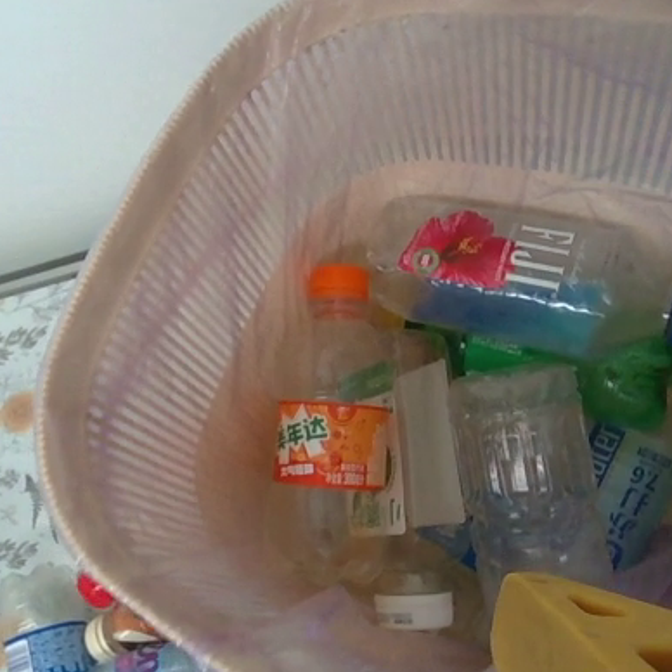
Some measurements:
**If the robot pushed the pink flower label at (549,277) sideways toward the orange label at (338,425), would it push to the right or left, as seen by the camera?
A) left
B) right**
A)

**To approach the orange label at (338,425) from its side facing away from the gripper, should you come in from the right or left, in the camera's view?
A) left
B) right**
B)

